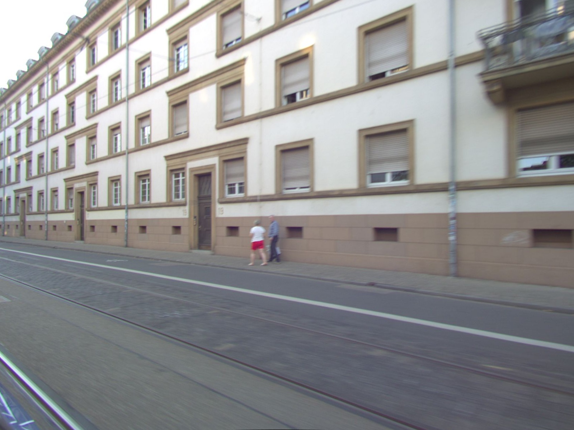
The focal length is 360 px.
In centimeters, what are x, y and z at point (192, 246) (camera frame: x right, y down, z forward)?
(-446, 145, 1681)

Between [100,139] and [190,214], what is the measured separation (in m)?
11.2

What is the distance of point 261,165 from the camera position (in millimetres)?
13968

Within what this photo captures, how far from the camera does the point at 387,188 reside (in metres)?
10.5

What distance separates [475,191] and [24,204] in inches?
1599

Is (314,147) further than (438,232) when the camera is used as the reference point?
Yes

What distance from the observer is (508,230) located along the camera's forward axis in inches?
343

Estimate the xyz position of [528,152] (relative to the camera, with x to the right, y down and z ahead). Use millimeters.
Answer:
(5724, -1444, 8560)

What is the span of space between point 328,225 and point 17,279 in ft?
29.9

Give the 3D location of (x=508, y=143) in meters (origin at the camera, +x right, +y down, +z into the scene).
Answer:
(5.33, -1.67, 8.71)

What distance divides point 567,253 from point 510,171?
214 centimetres

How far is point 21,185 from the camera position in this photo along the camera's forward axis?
35.1 meters

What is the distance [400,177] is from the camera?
10993 mm

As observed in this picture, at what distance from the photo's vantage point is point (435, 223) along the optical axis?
9.77m

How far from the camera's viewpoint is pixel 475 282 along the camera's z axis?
8.76 metres

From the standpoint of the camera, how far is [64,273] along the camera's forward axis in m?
10.6

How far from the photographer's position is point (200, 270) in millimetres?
11743

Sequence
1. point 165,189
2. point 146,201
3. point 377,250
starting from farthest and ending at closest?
1. point 146,201
2. point 165,189
3. point 377,250

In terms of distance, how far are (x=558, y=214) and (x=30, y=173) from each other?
4040cm

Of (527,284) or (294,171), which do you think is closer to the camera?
(527,284)

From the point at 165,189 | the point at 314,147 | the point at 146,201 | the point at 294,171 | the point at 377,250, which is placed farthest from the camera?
the point at 146,201

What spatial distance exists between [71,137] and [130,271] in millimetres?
20660

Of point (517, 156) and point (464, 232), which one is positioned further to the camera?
point (464, 232)
